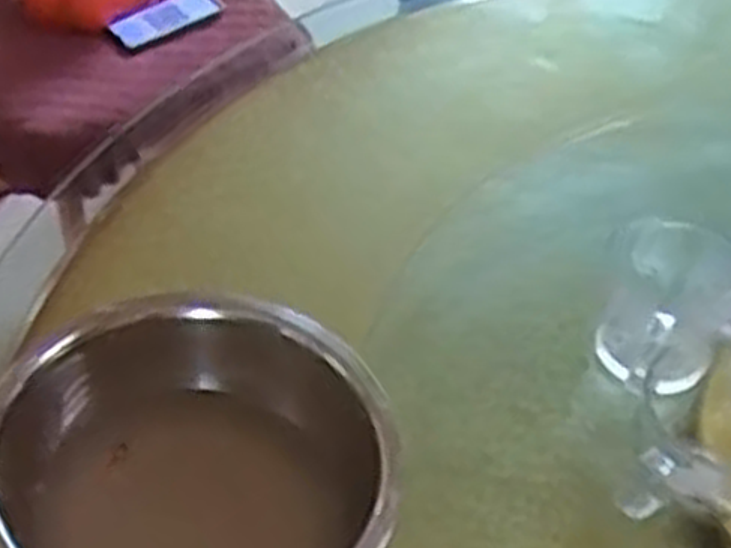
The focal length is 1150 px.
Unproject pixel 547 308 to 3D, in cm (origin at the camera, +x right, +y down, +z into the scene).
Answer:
(13.9, 2.9, 95.7)

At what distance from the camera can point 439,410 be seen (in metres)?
0.869

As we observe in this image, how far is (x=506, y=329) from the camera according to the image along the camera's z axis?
943 mm

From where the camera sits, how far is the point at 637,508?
2.399ft

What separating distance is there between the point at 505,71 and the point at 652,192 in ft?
0.639

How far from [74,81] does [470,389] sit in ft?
3.011

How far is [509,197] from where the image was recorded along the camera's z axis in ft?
3.361

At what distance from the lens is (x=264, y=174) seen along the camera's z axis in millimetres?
998

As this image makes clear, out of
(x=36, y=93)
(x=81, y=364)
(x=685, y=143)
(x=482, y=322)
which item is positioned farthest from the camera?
(x=36, y=93)

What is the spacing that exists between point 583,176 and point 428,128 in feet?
0.449

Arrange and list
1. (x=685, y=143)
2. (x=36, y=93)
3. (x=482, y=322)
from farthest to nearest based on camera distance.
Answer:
(x=36, y=93) > (x=685, y=143) > (x=482, y=322)

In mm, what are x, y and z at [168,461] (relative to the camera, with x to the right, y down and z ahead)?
(-133, 127, 767)

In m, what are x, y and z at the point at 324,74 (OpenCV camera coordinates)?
(-0.041, -0.181, 1.085)

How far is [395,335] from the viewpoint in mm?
945

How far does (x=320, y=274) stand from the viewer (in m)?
0.981

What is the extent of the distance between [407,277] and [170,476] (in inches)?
11.92

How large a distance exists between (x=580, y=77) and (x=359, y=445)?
1.708 feet

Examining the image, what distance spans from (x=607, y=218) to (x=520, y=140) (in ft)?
0.356

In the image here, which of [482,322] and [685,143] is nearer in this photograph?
[482,322]

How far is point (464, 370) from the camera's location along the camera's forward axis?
905 mm

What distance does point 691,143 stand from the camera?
1081 mm

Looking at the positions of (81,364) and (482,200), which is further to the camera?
(482,200)
